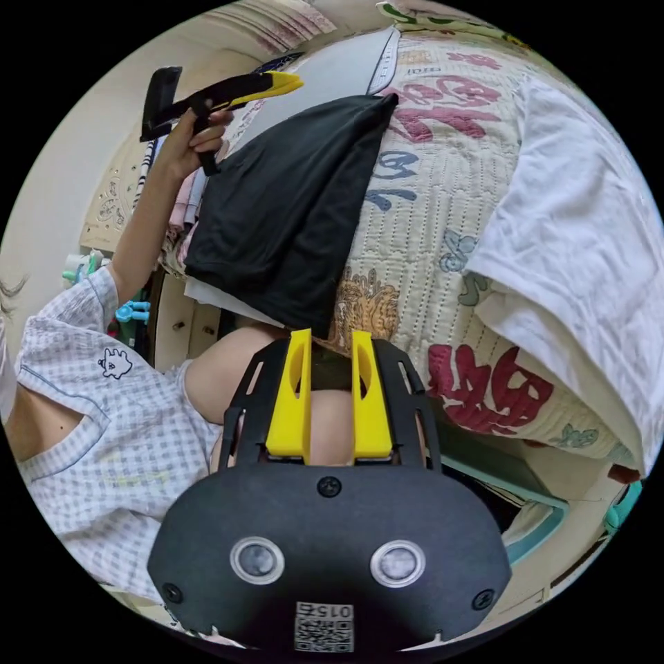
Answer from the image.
Prompt: Depth to the black short sleeve shirt at 290,200, please.
Response: around 0.228 m

Prompt: How far from the black short sleeve shirt at 290,200 is the spot at 481,200?
Response: around 0.233 m

Prompt: Estimate the distance that separates the spot at 163,359 and the spot at 478,345.
Response: around 1.277 m

Prompt: What's the as-the-crow-flies distance from the spot at 224,312 to the spot at 469,382?
Response: around 1.265 m

